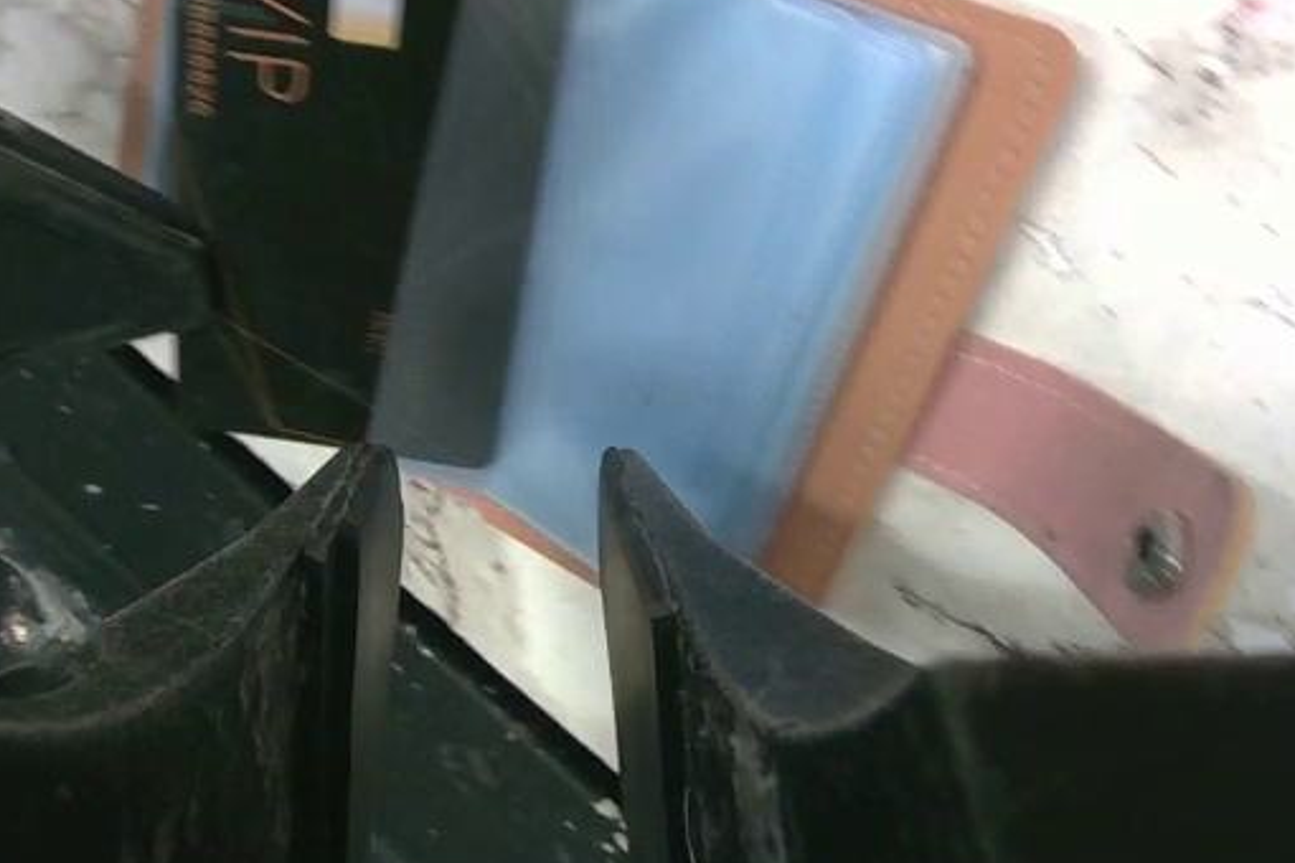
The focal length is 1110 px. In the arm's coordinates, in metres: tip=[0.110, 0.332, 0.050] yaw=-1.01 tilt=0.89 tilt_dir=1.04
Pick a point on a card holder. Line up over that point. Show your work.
Card holder: pixel (935, 72)
Spot straight below the gripper: (594, 432)
Gap right in the picture: about 0.050 m
Gap up in the picture: about 0.052 m
Picture right, in the arm's axes = (cos(yaw), sin(yaw)) = (cos(-1.01), sin(-1.01)) = (0.532, -0.847)
Picture up, in the arm's axes = (-sin(yaw), cos(yaw)) = (0.847, 0.532)
Move = gap right * picture right + gap up * picture up = 0.050 * (0.532, -0.847) + 0.052 * (0.847, 0.532) = (0.071, -0.015) m
Goal = tip + move = (0.110, 0.332) + (0.071, -0.015) = (0.181, 0.317) m
Length of the move = sqrt(0.071^2 + (-0.015)^2) = 0.073 m
Lined up before moving (within 0.02 m)? 0.073 >= 0.02, so no
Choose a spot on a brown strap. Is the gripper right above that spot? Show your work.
Brown strap: pixel (1131, 508)
Spot straight below the gripper: (594, 432)
Gap right in the picture: about 0.075 m
Gap up in the picture: about -0.005 m
Picture right, in the arm's axes = (cos(yaw), sin(yaw)) = (cos(-1.01), sin(-1.01)) = (0.532, -0.847)
Picture up, in the arm's axes = (-sin(yaw), cos(yaw)) = (0.847, 0.532)
Move = gap right * picture right + gap up * picture up = 0.075 * (0.532, -0.847) + (-0.005) * (0.847, 0.532) = (0.036, -0.066) m
Goal = tip + move = (0.110, 0.332) + (0.036, -0.066) = (0.146, 0.266) m
Length of the move = sqrt(0.036^2 + (-0.066)^2) = 0.075 m
Lined up (within 0.02 m)? 0.075 >= 0.02, so no
